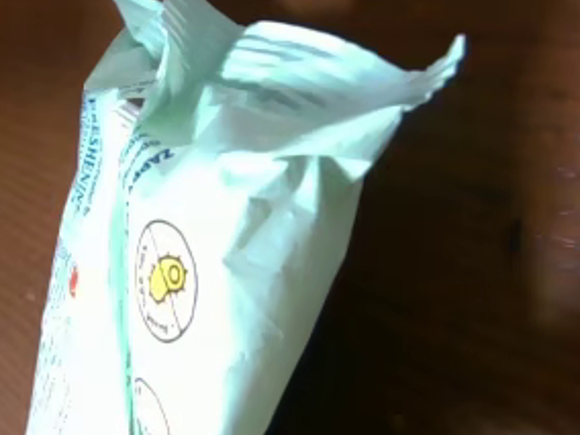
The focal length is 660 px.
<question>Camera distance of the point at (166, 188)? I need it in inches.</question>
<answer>Estimated at 2.8in.</answer>
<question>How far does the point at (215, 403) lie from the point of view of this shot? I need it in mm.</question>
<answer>The point at (215, 403) sits about 64mm away.</answer>
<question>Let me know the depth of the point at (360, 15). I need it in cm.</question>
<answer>Its depth is about 11.0cm.</answer>
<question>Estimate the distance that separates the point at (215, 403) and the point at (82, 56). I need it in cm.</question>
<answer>Somewhere around 11.4cm.</answer>
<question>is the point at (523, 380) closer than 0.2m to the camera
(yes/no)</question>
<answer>yes</answer>
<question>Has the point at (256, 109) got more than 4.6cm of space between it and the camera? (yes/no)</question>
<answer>yes</answer>
